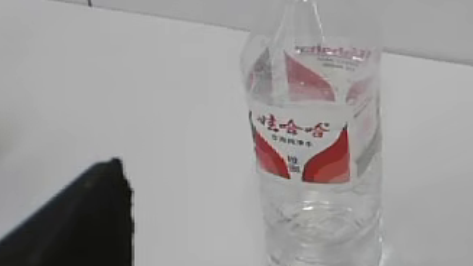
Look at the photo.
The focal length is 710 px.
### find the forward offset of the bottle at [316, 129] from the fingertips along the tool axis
Estimated 17.4 cm.

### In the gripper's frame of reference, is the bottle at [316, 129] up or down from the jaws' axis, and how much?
Move 8.6 cm down.

